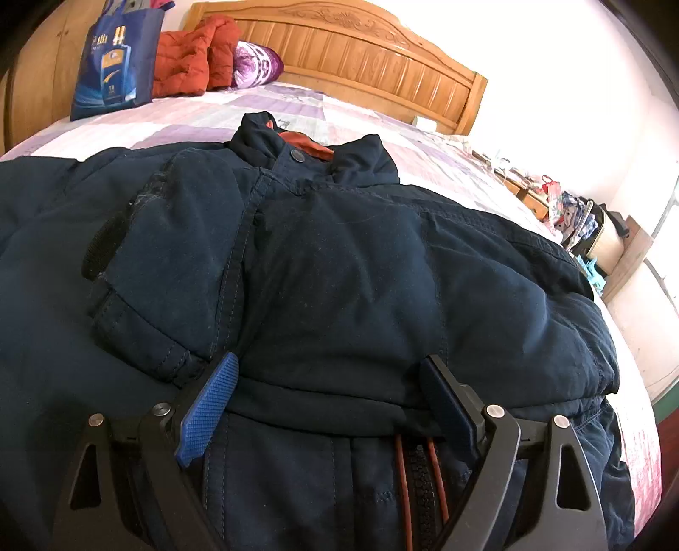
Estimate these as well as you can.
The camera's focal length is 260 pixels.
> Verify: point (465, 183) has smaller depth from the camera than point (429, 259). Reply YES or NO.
NO.
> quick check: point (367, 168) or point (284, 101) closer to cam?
Point (367, 168).
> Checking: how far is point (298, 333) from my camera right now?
About 10.8 centimetres.
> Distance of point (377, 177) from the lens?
About 23.7 centimetres.
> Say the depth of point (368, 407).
About 9.8 centimetres.
